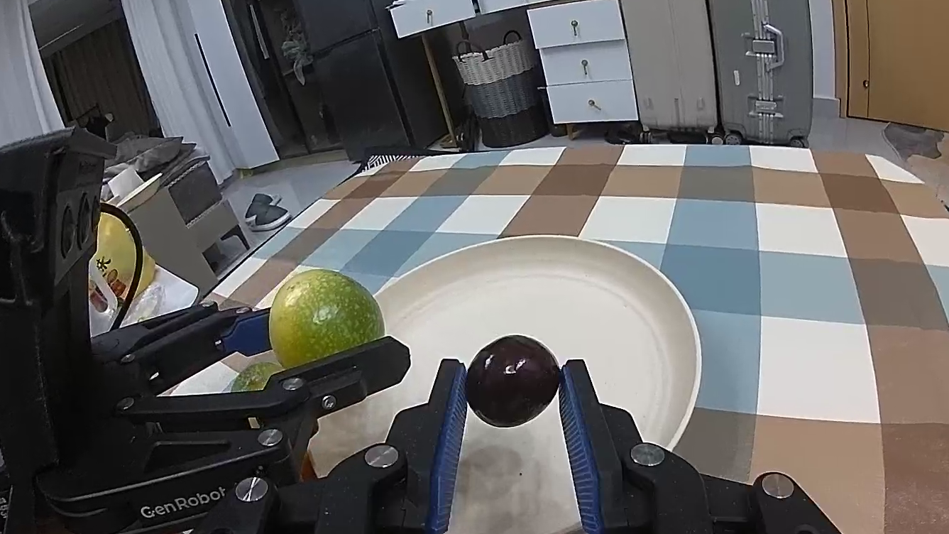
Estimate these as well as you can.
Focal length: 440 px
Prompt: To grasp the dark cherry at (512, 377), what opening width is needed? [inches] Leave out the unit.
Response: 1.1

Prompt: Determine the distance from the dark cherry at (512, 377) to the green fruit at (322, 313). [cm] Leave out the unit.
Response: 7.9

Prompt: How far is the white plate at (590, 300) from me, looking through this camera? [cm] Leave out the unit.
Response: 24.5

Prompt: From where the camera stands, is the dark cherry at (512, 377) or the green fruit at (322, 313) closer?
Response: dark cherry

